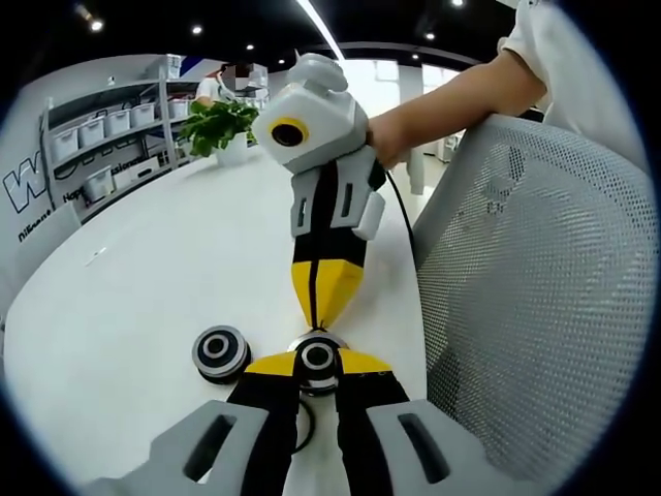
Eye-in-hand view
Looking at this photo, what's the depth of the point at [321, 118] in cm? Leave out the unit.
12.7
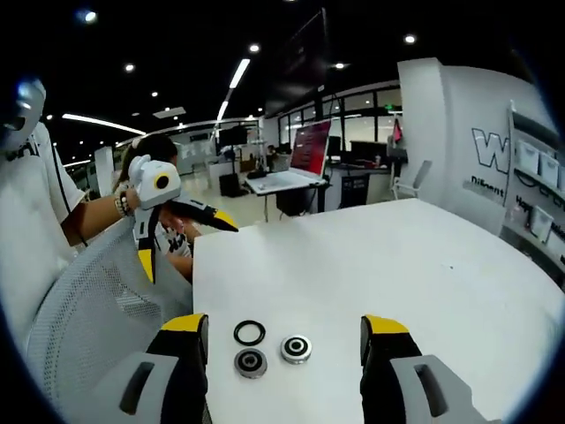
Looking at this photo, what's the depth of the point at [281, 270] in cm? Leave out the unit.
38.9
